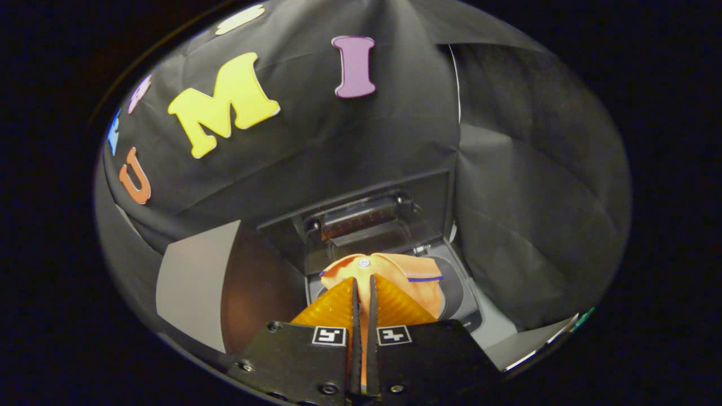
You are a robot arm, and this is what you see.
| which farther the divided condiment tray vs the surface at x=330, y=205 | Divided condiment tray not found. |
